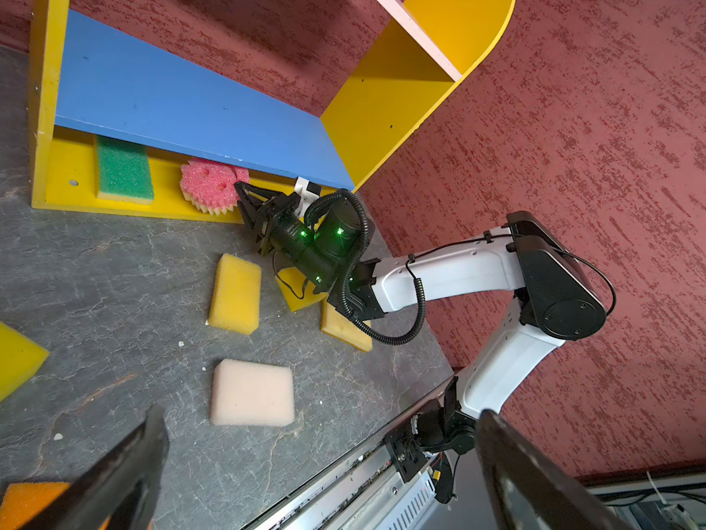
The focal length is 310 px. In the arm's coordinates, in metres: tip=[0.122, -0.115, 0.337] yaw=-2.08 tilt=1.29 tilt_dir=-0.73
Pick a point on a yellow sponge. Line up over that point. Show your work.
Yellow sponge: pixel (234, 314)
Spot straight below the gripper: (102, 522)
Offset right in the image ≈ 0.076 m
Offset up in the image ≈ 0.225 m
Image right, in the arm's axes = (cos(yaw), sin(yaw)) = (cos(-2.08), sin(-2.08)) = (-0.487, -0.873)
Image up, in the arm's axes = (-sin(yaw), cos(yaw)) = (0.873, -0.487)
Move = offset right × image right + offset up × image up = 0.076 × (-0.487, -0.873) + 0.225 × (0.873, -0.487) = (0.159, -0.176) m
Goal = tip + move = (0.122, -0.115) + (0.159, -0.176) = (0.281, -0.291) m
Distance to move = √(0.159² + (-0.176)²) = 0.237 m
Lined up to begin with (within 0.02 m)? 0.237 ≥ 0.02, so no
